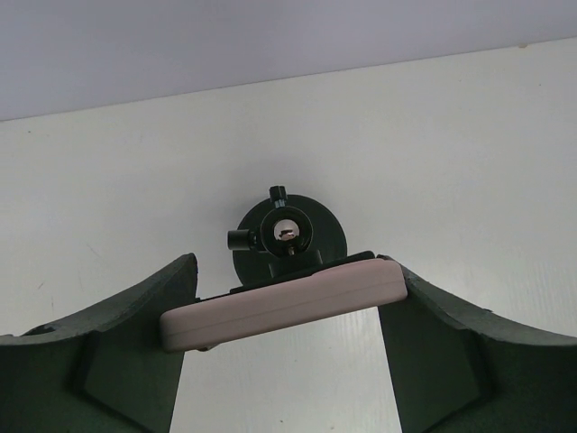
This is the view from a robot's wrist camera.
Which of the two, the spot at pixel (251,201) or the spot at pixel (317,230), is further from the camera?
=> the spot at pixel (251,201)
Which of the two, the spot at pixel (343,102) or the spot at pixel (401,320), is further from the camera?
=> the spot at pixel (343,102)
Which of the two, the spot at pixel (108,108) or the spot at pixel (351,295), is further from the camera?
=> the spot at pixel (108,108)
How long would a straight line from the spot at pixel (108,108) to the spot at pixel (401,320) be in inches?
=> 17.7 in
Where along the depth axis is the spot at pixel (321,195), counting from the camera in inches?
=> 15.9 in
